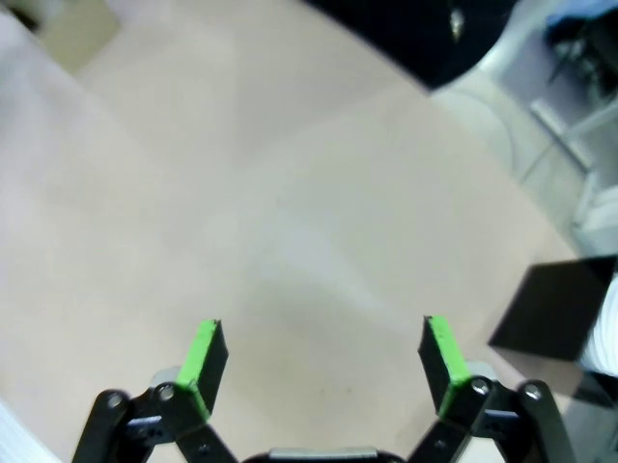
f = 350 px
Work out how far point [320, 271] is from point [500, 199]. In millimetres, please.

232 mm

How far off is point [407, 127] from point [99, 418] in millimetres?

377 mm

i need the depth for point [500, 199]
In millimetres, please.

373 mm

